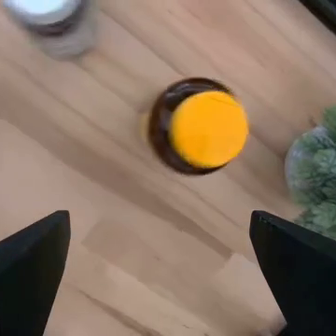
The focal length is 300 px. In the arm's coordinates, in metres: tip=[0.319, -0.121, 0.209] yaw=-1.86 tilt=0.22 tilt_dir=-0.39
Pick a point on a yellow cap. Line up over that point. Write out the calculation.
Yellow cap: pixel (201, 128)
Spot straight below the gripper: (140, 157)
Error right in the picture ≈ 0.033 m
Error up in the picture ≈ 0.033 m
Picture right, in the arm's axes = (cos(yaw), sin(yaw)) = (cos(-1.86), sin(-1.86)) = (-0.285, -0.958)
Picture up, in the arm's axes = (-sin(yaw), cos(yaw)) = (0.958, -0.285)
Move = error right · picture right + error up · picture up = 0.033 · (-0.285, -0.958) + 0.033 · (0.958, -0.285) = (0.022, -0.041) m
Target = tip + move = (0.319, -0.121) + (0.022, -0.041) = (0.341, -0.162) m
Length of the move = √(0.022² + (-0.041)²) = 0.047 m
Lined up before the move (within 0.02 m)? 0.047 ≥ 0.02, so no
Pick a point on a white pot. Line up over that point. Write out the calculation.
White pot: pixel (296, 171)
Spot straight below the gripper: (140, 157)
Error right in the picture ≈ 0.134 m
Error up in the picture ≈ -0.004 m
Picture right, in the arm's axes = (cos(yaw), sin(yaw)) = (cos(-1.86), sin(-1.86)) = (-0.285, -0.958)
Picture up, in the arm's axes = (-sin(yaw), cos(yaw)) = (0.958, -0.285)
Move = error right · picture right + error up · picture up = 0.134 · (-0.285, -0.958) + (-0.004) · (0.958, -0.285) = (-0.042, -0.127) m
Target = tip + move = (0.319, -0.121) + (-0.042, -0.127) = (0.277, -0.248) m
Length of the move = √((-0.042)² + (-0.127)²) = 0.134 m
Lined up before the move (within 0.02 m)? 0.134 ≥ 0.02, so no
